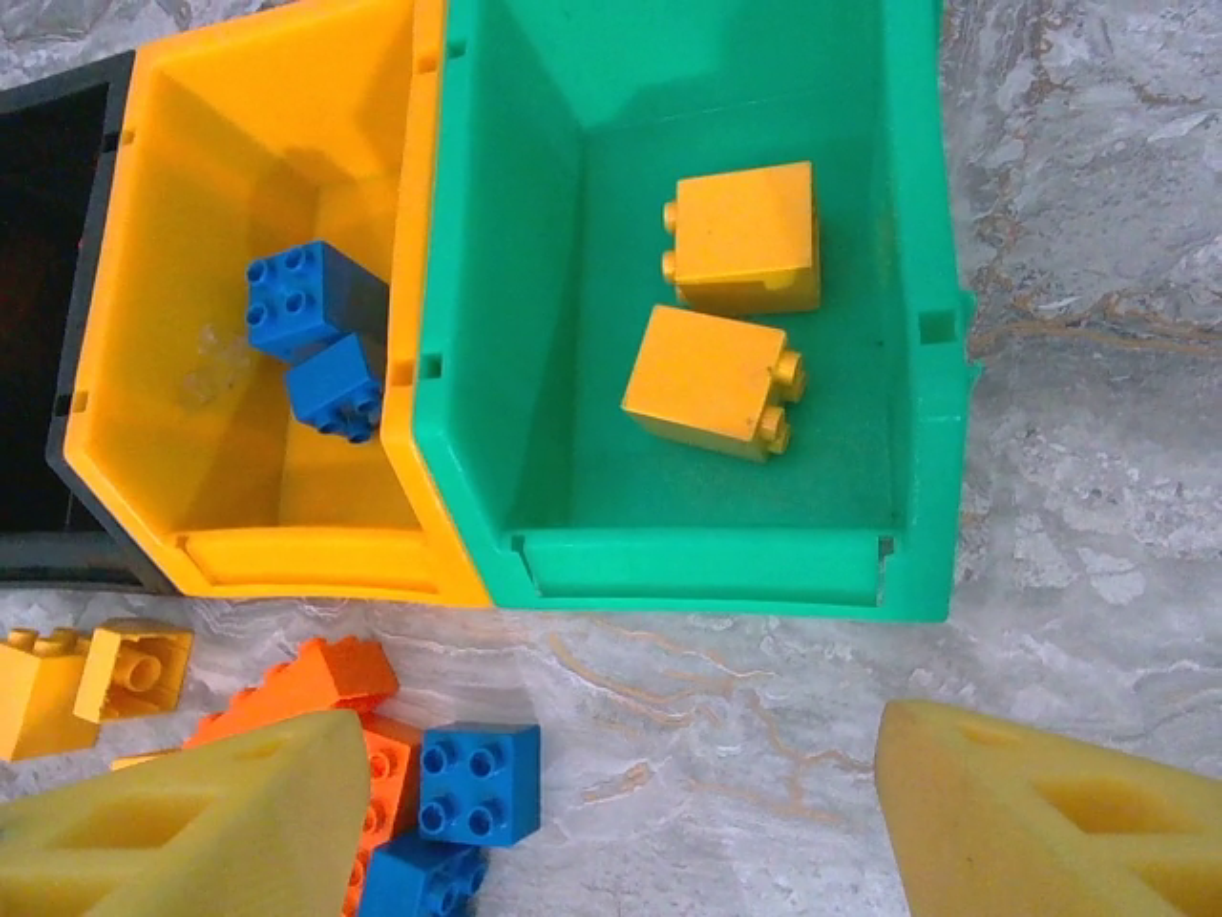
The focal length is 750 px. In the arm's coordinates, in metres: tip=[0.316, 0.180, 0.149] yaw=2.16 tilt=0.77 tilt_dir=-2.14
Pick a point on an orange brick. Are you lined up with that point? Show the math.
Orange brick: at (346, 673)
Spot straight below the gripper: (788, 686)
Offset right in the picture ≈ -0.135 m
Offset up in the picture ≈ 0.006 m
Picture right, in the arm's axes = (cos(yaw), sin(yaw)) = (cos(2.16), sin(2.16)) = (-0.556, 0.831)
Picture up, in the arm's axes = (-sin(yaw), cos(yaw)) = (-0.831, -0.556)
Move = offset right × picture right + offset up × picture up = -0.135 × (-0.556, 0.831) + 0.006 × (-0.831, -0.556) = (0.070, -0.116) m
New position = tip + move = (0.316, 0.180) + (0.070, -0.116) = (0.386, 0.064) m
Distance to move = √(0.070² + (-0.116)²) = 0.135 m
Lined up (within 0.02 m)? 0.135 ≥ 0.02, so no
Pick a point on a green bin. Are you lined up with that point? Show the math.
Green bin: at (579, 106)
Spot straight below the gripper: (788, 686)
Offset right in the picture ≈ -0.052 m
Offset up in the picture ≈ 0.192 m
Picture right, in the arm's axes = (cos(yaw), sin(yaw)) = (cos(2.16), sin(2.16)) = (-0.556, 0.831)
Picture up, in the arm's axes = (-sin(yaw), cos(yaw)) = (-0.831, -0.556)
Move = offset right × picture right + offset up × picture up = -0.052 × (-0.556, 0.831) + 0.192 × (-0.831, -0.556) = (-0.131, -0.150) m
New position = tip + move = (0.316, 0.180) + (-0.131, -0.150) = (0.185, 0.030) m
Distance to move = √((-0.131)² + (-0.150)²) = 0.199 m
Lined up (within 0.02 m)? 0.199 ≥ 0.02, so no
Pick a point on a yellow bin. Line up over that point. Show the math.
Yellow bin: at (281, 125)
Spot straight below the gripper: (788, 686)
Offset right in the picture ≈ -0.156 m
Offset up in the picture ≈ 0.197 m
Picture right, in the arm's axes = (cos(yaw), sin(yaw)) = (cos(2.16), sin(2.16)) = (-0.556, 0.831)
Picture up, in the arm's axes = (-sin(yaw), cos(yaw)) = (-0.831, -0.556)
Move = offset right × picture right + offset up × picture up = -0.156 × (-0.556, 0.831) + 0.197 × (-0.831, -0.556) = (-0.077, -0.239) m
New position = tip + move = (0.316, 0.180) + (-0.077, -0.239) = (0.239, -0.059) m
Distance to move = √((-0.077)² + (-0.239)²) = 0.251 m
Lined up already (within 0.02 m)? 0.251 ≥ 0.02, so no
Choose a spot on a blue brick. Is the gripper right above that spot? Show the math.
Blue brick: at (478, 765)
Spot straight below the gripper: (788, 686)
Offset right in the picture ≈ -0.090 m
Offset up in the picture ≈ -0.021 m
Picture right, in the arm's axes = (cos(yaw), sin(yaw)) = (cos(2.16), sin(2.16)) = (-0.556, 0.831)
Picture up, in the arm's axes = (-sin(yaw), cos(yaw)) = (-0.831, -0.556)
Move = offset right × picture right + offset up × picture up = -0.090 × (-0.556, 0.831) + (-0.021) × (-0.831, -0.556) = (0.067, -0.063) m
New position = tip + move = (0.316, 0.180) + (0.067, -0.063) = (0.383, 0.117) m
Distance to move = √(0.067² + (-0.063)²) = 0.092 m
Lined up (within 0.02 m)? 0.092 ≥ 0.02, so no
